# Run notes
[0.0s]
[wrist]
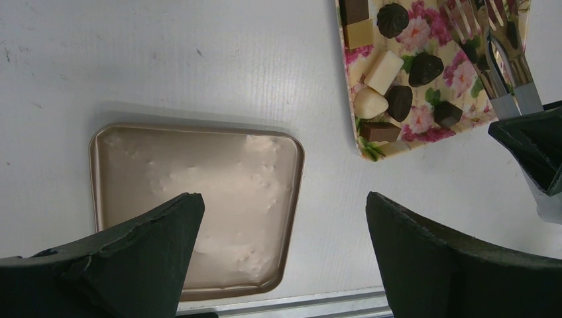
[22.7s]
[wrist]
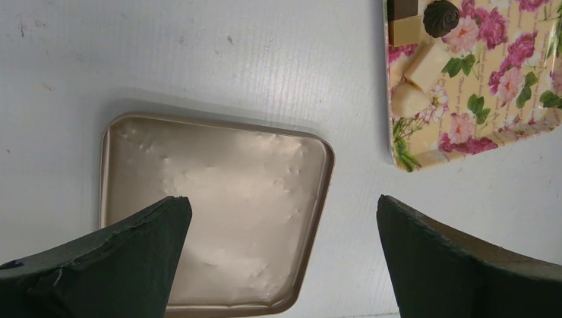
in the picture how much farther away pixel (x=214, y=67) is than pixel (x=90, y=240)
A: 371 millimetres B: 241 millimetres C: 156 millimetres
C
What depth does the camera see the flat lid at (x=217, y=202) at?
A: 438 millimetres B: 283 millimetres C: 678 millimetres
B
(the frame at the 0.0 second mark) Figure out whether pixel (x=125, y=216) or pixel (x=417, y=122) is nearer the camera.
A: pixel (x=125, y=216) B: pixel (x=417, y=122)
A
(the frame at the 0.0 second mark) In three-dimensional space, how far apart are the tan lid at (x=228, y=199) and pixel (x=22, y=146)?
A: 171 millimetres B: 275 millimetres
A
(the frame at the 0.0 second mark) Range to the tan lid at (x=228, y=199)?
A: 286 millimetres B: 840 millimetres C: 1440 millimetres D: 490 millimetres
A
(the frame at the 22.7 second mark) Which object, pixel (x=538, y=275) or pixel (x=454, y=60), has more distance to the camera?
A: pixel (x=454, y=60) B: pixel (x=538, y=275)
A
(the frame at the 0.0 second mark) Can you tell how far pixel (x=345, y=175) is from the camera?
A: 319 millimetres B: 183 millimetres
A
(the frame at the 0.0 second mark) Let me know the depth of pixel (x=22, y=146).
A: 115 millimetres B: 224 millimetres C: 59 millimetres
B
